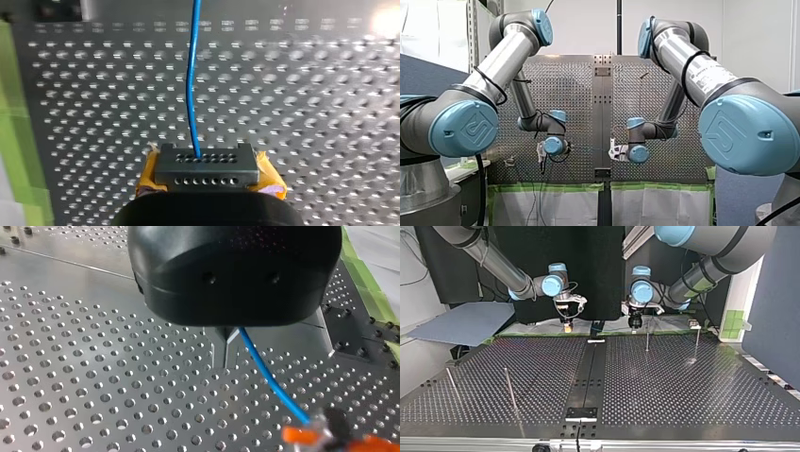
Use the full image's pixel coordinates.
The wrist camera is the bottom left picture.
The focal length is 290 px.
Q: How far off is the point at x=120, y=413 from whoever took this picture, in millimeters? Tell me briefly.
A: About 232 mm.
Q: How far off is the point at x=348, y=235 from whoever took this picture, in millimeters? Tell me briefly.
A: About 679 mm.
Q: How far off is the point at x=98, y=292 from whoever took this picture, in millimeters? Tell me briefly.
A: About 333 mm.
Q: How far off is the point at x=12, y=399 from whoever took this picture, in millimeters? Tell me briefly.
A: About 221 mm.
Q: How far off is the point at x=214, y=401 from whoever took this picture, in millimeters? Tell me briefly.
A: About 261 mm.
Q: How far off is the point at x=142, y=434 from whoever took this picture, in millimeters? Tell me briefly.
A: About 224 mm.
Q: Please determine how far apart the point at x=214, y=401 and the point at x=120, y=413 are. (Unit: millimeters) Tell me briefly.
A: About 83 mm apart.
